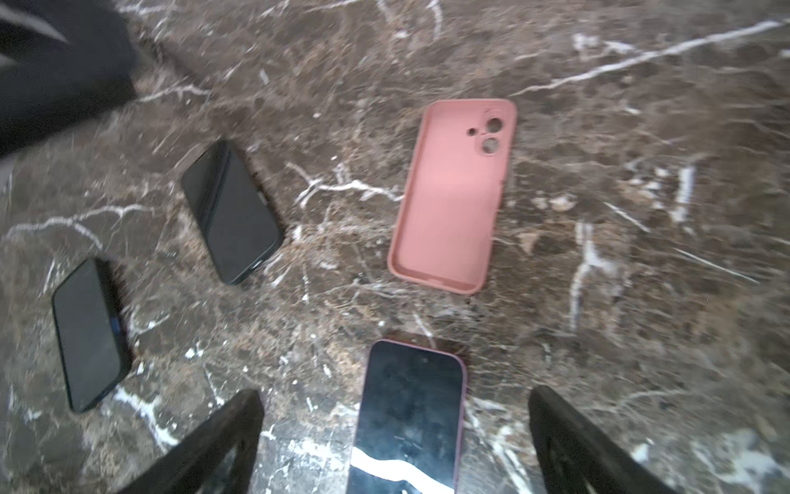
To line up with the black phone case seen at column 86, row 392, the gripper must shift left.
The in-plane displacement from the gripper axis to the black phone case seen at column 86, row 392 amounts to 305 mm left and 160 mm down.
